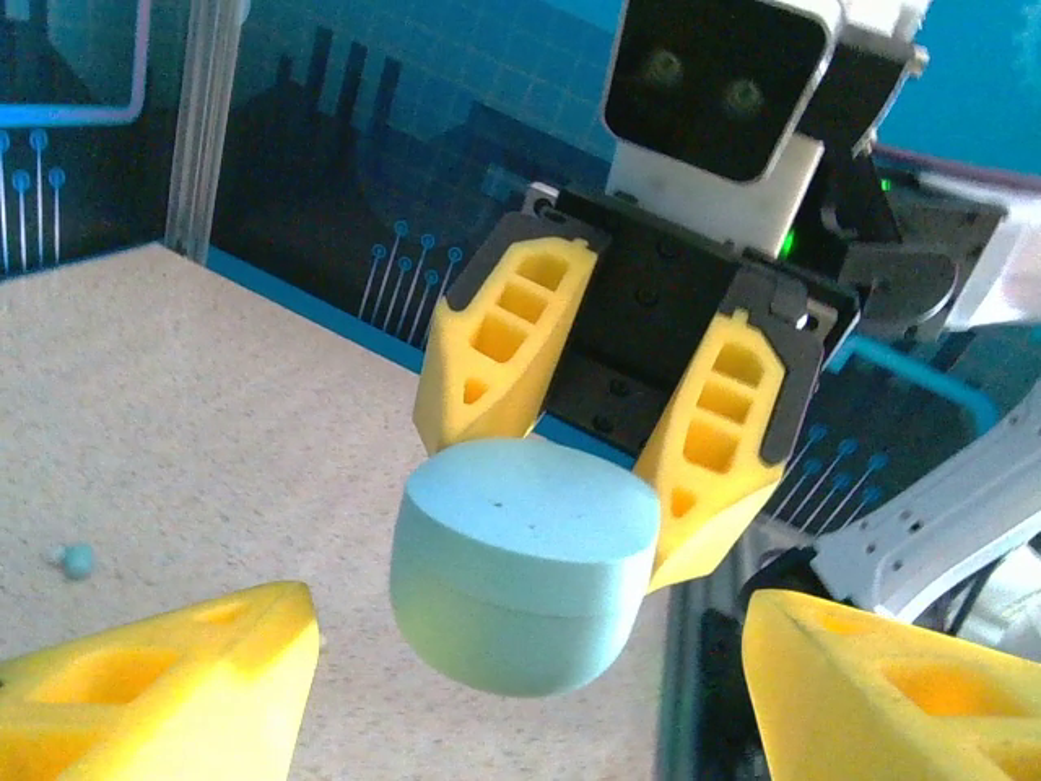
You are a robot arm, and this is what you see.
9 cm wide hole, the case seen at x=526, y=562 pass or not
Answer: yes
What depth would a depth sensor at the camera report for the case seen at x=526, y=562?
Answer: 7.9 cm
